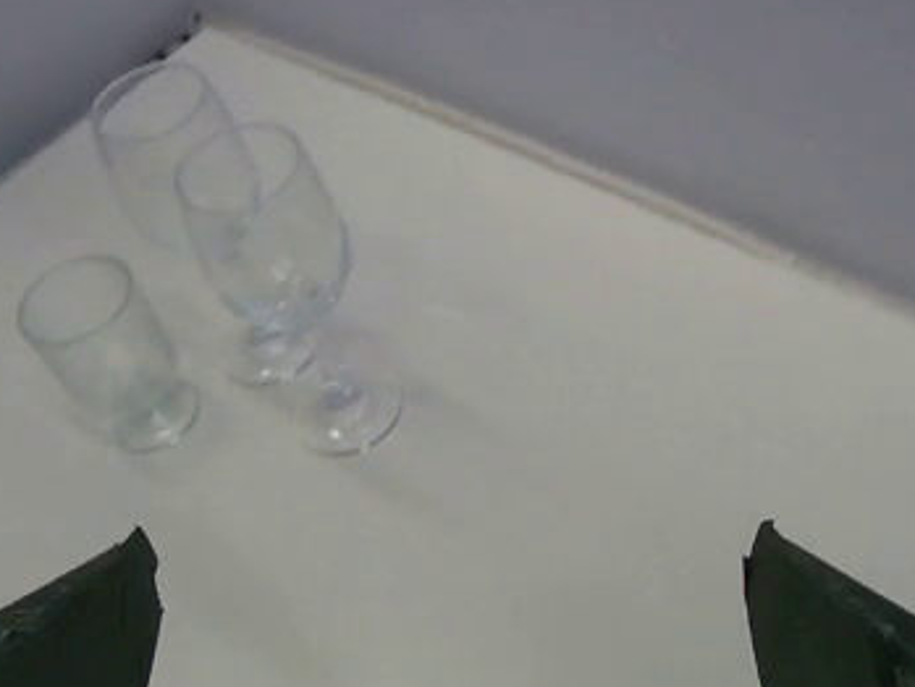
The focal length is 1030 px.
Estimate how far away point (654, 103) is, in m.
0.657
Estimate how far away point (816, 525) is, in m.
0.549
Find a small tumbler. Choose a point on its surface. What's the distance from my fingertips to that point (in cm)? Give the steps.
Where the fingertips would meet: at (450, 569), depth ~ 14.9 cm
Small tumbler: at (93, 323), depth ~ 58.7 cm
Ahead = object depth - fingertip depth = 58.7 - 14.9 = 43.8 cm
Right of the fingertips ~ -22.2 cm
Down from the fingertips ~ -8.2 cm
Straight-line distance = sqrt(ahead**2 + right**2 + down**2) = sqrt(43.8**2 + (-22.2)**2 + (-8.2)**2) = 49.8 cm
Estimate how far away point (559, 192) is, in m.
0.729
